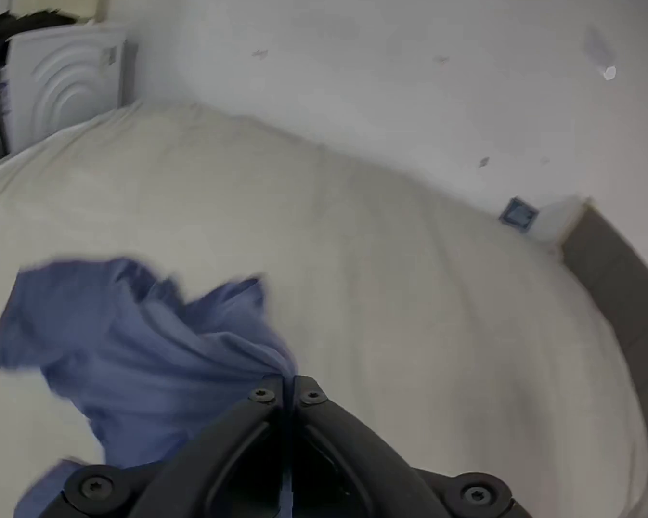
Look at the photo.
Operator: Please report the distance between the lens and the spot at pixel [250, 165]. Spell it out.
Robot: six hundred nine millimetres
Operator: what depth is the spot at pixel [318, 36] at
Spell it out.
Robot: seven hundred seventy-seven millimetres
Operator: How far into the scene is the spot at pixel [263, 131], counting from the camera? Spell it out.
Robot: eight hundred forty-five millimetres
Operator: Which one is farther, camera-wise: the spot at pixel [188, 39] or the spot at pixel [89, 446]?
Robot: the spot at pixel [188, 39]
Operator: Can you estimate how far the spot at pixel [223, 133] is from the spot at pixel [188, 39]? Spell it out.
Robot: five hundred eighty-eight millimetres
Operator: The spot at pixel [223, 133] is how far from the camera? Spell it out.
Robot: seven hundred twenty-two millimetres
